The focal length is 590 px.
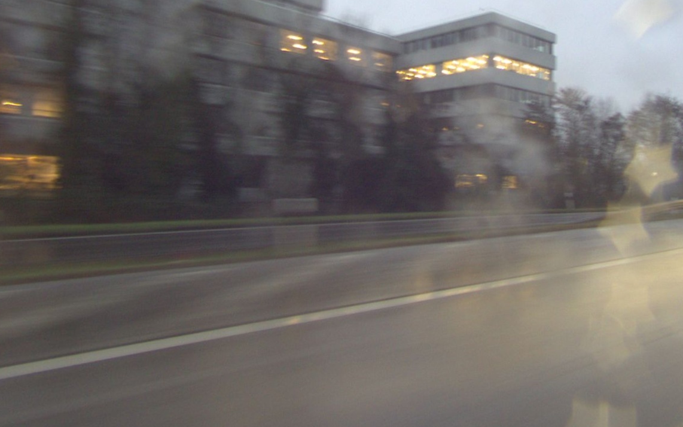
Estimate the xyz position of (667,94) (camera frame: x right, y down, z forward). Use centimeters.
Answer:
(3269, -1133, 5647)

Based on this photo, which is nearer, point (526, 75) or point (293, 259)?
point (293, 259)

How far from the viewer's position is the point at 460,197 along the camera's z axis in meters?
38.2

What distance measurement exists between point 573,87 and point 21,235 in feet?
161

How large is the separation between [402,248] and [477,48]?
61.7 meters

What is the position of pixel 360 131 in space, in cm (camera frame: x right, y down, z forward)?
(129, -505, 3758)

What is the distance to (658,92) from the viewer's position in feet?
189

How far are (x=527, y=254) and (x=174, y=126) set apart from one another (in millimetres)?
19467

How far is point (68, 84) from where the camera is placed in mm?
26546

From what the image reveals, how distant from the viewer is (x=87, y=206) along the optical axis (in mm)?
22728

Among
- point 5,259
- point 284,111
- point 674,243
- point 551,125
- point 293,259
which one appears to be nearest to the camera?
point 293,259

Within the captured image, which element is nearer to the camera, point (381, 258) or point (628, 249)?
point (381, 258)

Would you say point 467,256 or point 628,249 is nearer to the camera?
point 467,256

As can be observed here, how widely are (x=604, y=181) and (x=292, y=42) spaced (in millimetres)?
35087

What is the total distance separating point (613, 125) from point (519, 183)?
459 inches

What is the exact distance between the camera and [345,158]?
3156 centimetres

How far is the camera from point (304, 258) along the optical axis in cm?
1025

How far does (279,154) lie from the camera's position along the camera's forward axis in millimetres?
28544

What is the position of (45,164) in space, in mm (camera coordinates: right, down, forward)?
(-10618, -1749, 22251)

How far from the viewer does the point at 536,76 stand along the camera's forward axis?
7158 centimetres

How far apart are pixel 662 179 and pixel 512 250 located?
5404 centimetres

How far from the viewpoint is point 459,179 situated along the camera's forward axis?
131 feet

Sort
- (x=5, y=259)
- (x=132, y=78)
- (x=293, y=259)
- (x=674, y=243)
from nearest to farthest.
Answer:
1. (x=293, y=259)
2. (x=674, y=243)
3. (x=5, y=259)
4. (x=132, y=78)
